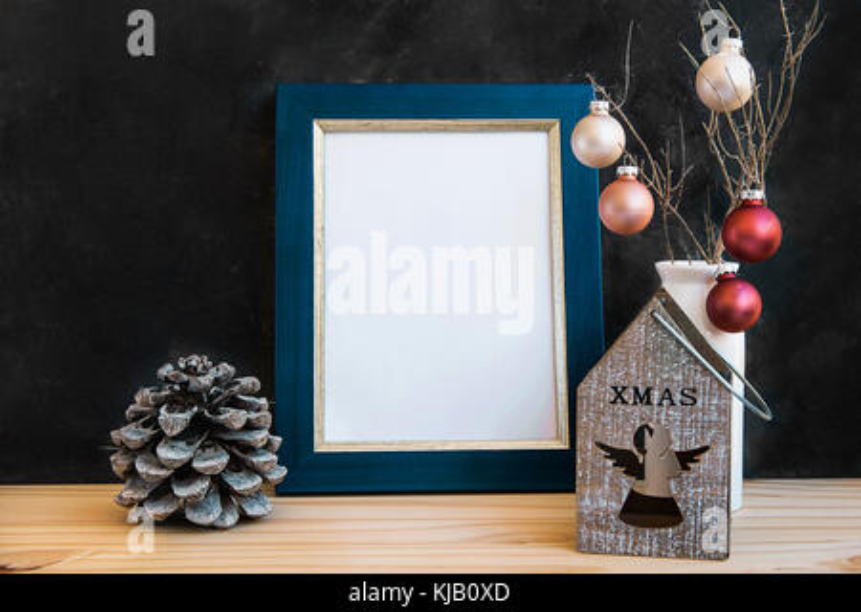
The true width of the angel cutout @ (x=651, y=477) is 0.060 meters.
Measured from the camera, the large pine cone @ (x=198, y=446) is 0.736 meters away.
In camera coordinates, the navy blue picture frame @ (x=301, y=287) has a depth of 0.823 meters.
